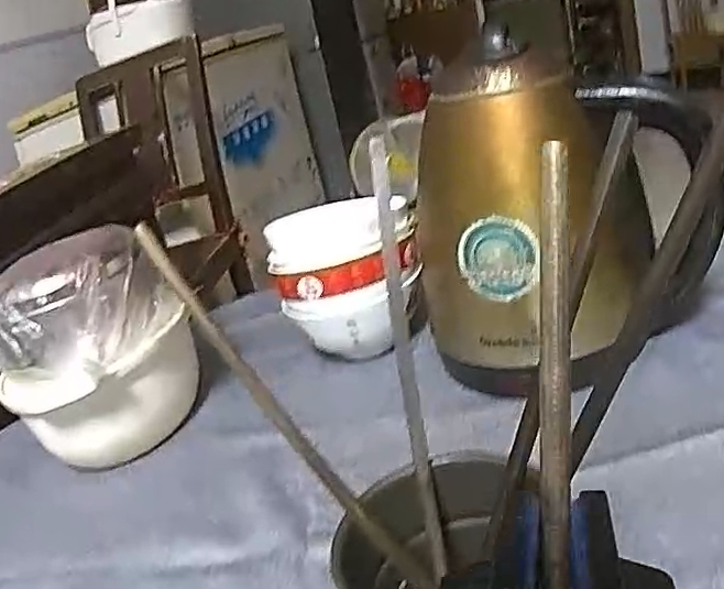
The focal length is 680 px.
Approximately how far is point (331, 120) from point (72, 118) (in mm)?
1355

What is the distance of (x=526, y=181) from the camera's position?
0.381 m

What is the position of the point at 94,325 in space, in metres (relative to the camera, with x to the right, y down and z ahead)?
(-0.193, 0.019, 0.457)

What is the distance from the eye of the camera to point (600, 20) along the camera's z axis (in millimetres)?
4307

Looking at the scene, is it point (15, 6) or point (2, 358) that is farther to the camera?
point (15, 6)

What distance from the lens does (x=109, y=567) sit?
39.1cm

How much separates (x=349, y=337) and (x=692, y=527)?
29.1cm

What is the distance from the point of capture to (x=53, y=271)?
0.462 metres

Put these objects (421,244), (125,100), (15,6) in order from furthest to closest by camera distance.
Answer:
1. (15,6)
2. (125,100)
3. (421,244)

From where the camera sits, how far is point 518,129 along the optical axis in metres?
0.380

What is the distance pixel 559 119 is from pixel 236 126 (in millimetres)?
1831

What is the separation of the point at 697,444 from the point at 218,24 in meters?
2.854

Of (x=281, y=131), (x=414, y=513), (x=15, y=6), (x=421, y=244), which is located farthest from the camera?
(x=281, y=131)

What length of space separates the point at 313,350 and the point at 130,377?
16.9cm

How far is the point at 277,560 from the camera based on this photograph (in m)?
0.359

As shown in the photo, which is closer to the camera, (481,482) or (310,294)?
(481,482)

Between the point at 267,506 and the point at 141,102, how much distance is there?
1402 mm

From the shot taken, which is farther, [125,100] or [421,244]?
[125,100]

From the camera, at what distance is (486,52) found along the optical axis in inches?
15.48

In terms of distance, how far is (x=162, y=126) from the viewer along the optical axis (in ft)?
5.209

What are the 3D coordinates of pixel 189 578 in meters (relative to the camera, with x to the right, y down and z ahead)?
(-0.108, 0.160, 0.363)

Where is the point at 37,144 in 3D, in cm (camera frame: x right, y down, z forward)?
(-93.4, -41.4, 172.2)

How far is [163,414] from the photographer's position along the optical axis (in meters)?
0.501
